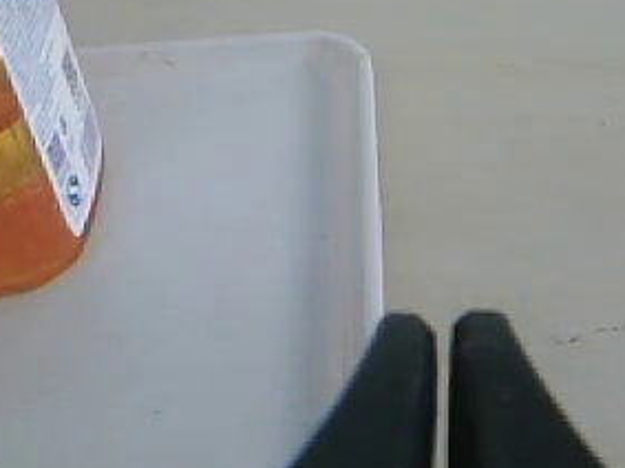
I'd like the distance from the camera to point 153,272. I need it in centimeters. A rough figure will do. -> 39 centimeters
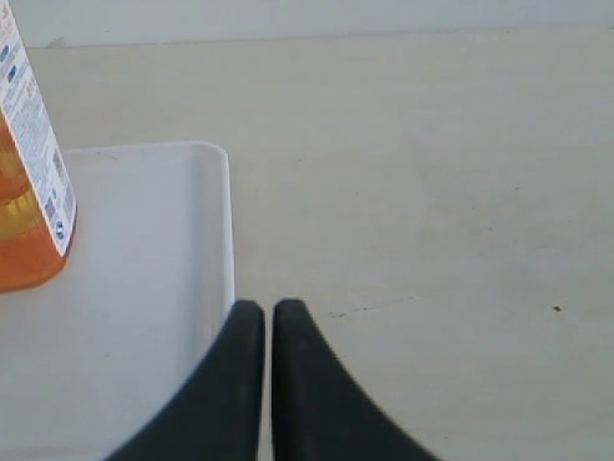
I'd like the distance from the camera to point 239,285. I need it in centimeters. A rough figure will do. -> 37 centimeters
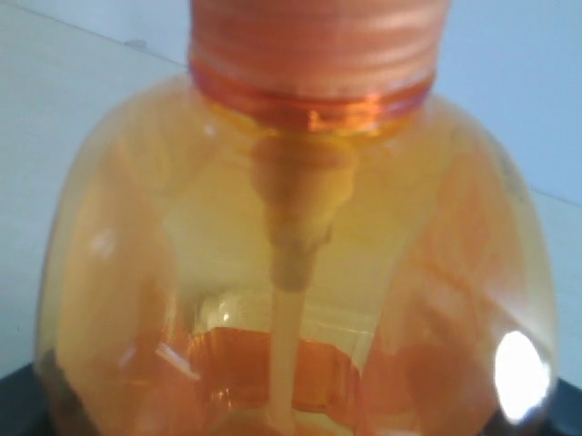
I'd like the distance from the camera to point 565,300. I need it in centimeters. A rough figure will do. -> 36 centimeters
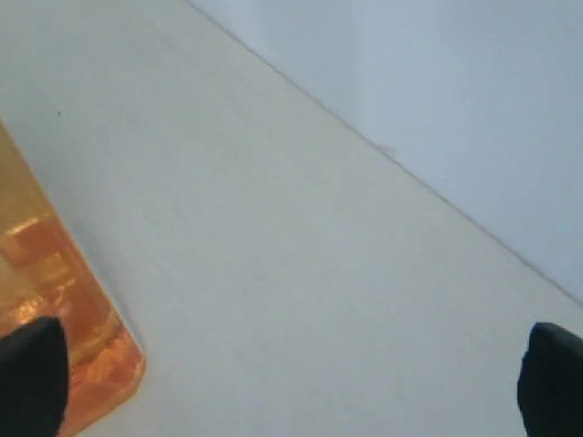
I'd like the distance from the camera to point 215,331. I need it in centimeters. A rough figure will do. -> 32 centimeters
